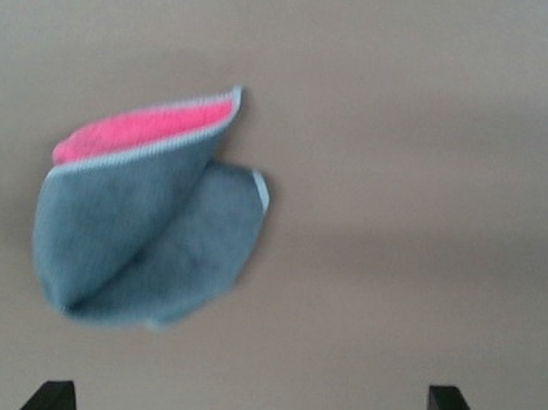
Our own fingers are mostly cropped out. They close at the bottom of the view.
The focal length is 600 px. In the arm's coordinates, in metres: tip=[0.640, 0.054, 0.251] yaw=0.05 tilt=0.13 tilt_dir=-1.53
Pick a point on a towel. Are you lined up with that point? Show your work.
Towel: at (147, 227)
Spot straight below the gripper: (277, 177)
Offset right in the picture: about -0.083 m
Offset up in the picture: about -0.024 m
Picture right, in the arm's axes = (cos(yaw), sin(yaw)) = (cos(0.05), sin(0.05)) = (0.999, 0.050)
Picture up, in the arm's axes = (-sin(yaw), cos(yaw)) = (-0.050, 0.999)
Move = offset right * picture right + offset up * picture up = -0.083 * (0.999, 0.050) + (-0.024) * (-0.050, 0.999) = (-0.082, -0.028) m
Goal = tip + move = (0.640, 0.054) + (-0.082, -0.028) = (0.558, 0.026) m
Distance to move = sqrt((-0.082)^2 + (-0.028)^2) = 0.087 m
Lined up (within 0.02 m)? 0.087 >= 0.02, so no
